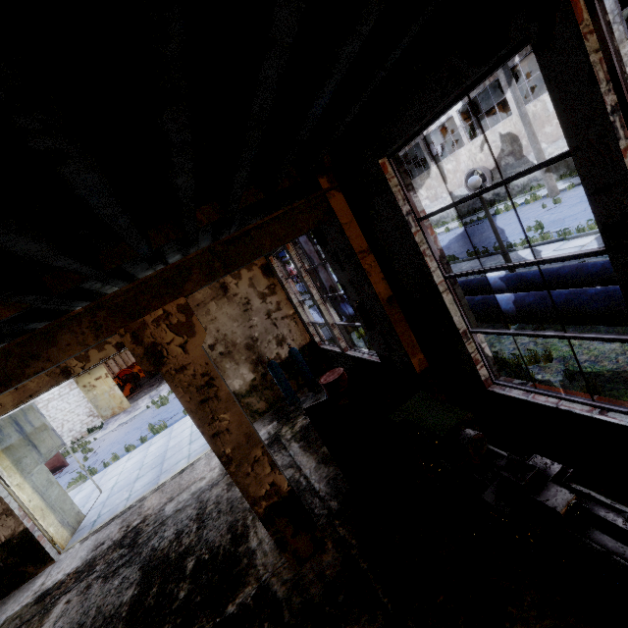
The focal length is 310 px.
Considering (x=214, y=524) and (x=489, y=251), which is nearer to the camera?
(x=214, y=524)

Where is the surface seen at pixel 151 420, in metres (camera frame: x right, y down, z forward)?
(-9.28, 6.08, 17.94)

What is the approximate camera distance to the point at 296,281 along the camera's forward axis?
63.0 meters

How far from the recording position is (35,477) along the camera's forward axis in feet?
29.0

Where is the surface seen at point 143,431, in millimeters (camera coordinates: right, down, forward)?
(-8963, 6173, 16531)

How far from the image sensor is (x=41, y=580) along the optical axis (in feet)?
24.8

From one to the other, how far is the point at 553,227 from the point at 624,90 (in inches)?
537

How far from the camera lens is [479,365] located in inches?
160

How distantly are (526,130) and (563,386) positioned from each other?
18115mm

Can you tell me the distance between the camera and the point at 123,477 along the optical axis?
11625 mm

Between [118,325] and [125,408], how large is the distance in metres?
24.7

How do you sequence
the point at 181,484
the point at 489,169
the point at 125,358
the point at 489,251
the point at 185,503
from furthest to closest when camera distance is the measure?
the point at 125,358 → the point at 489,169 → the point at 489,251 → the point at 181,484 → the point at 185,503

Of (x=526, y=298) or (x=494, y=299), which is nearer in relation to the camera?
(x=526, y=298)

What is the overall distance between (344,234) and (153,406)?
70.7ft

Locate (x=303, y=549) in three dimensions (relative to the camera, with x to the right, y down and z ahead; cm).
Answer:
(-14, 324, 431)

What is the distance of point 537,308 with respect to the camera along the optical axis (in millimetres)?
5258

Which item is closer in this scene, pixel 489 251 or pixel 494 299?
pixel 494 299

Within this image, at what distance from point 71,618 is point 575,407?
8.87 meters

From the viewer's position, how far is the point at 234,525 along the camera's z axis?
582cm

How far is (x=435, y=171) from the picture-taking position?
28.8 metres

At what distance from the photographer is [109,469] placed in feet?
44.0

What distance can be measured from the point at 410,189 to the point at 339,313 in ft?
33.1

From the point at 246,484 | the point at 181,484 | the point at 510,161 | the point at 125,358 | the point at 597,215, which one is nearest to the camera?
the point at 597,215
